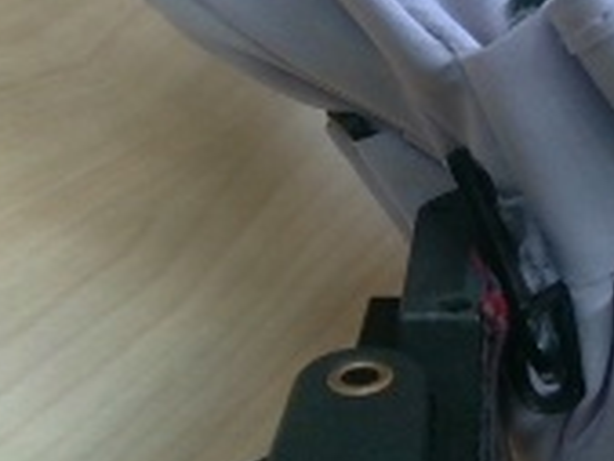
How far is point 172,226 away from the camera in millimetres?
209

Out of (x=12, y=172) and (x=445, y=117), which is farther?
(x=12, y=172)

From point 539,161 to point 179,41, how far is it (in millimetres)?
169

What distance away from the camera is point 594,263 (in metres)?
0.08

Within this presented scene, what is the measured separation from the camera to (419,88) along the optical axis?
0.282 ft

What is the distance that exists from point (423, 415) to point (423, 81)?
0.120 feet

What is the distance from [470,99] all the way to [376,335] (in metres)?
0.03

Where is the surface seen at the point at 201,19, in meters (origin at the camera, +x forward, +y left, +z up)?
(0.098, 0.012, 0.025)

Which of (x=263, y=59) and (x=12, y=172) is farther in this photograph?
(x=12, y=172)

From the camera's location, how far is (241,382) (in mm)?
193

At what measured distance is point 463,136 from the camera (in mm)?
87

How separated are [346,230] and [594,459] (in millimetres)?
127

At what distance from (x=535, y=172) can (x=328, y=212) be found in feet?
0.43

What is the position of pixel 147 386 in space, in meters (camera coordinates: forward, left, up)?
(0.193, 0.035, -0.036)

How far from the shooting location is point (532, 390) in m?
0.09

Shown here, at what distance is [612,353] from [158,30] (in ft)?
0.59

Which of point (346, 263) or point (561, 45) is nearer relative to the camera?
point (561, 45)

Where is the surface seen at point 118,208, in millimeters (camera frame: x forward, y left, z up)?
(211, 45, 5)

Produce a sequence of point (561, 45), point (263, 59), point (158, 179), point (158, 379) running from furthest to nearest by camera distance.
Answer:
1. point (158, 179)
2. point (158, 379)
3. point (263, 59)
4. point (561, 45)

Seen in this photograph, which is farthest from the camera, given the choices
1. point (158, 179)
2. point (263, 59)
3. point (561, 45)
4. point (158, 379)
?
point (158, 179)

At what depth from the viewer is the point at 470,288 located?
0.266ft

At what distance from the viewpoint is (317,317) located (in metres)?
0.20

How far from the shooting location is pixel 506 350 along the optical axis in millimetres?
87
